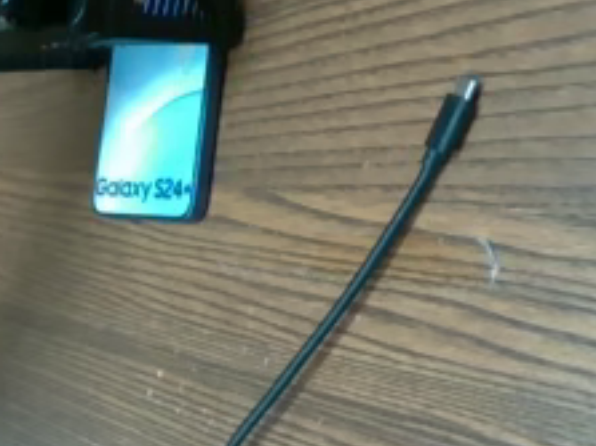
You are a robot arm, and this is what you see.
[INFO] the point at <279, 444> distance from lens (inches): 13
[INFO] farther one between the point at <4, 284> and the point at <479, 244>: point at <4, 284>
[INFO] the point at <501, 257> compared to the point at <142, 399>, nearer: point at <501, 257>
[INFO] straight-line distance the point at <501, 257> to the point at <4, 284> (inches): 12
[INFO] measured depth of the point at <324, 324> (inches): 12
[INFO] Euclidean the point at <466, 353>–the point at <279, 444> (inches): 4
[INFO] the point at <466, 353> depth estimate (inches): 11
